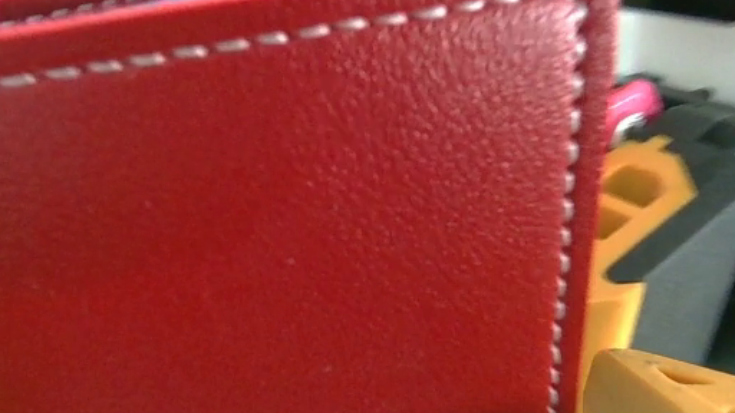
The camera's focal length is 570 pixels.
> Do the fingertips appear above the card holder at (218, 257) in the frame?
no
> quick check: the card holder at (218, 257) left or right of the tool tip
left
